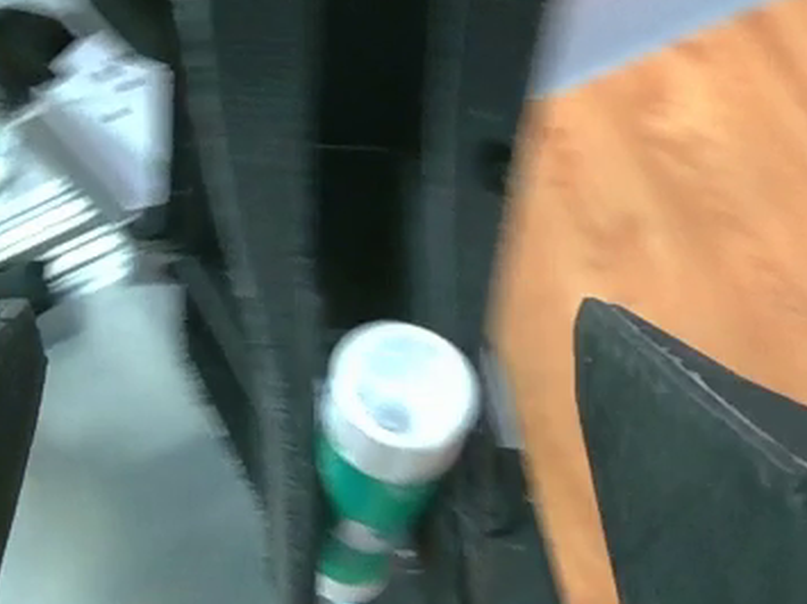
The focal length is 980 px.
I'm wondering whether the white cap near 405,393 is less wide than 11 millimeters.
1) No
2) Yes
1)
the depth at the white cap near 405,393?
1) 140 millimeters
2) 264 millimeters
1)
